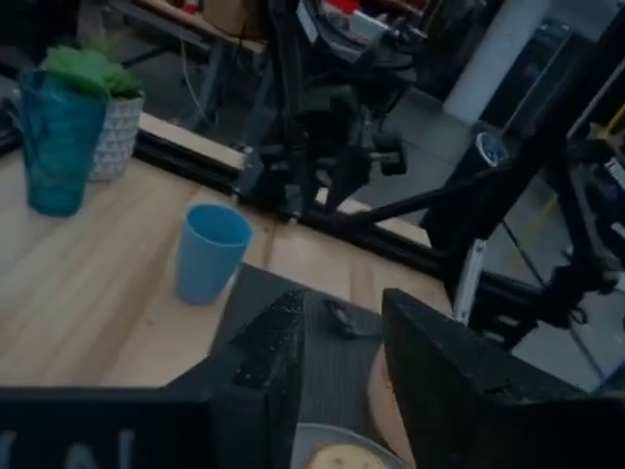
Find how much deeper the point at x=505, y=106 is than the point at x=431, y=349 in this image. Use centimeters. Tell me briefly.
470.0 cm more distance.
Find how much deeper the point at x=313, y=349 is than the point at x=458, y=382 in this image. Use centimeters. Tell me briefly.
45.2 cm more distance.
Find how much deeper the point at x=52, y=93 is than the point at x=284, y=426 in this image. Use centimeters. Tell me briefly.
39.5 cm more distance.
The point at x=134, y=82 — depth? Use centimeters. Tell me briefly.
I'd say 59.5 cm.
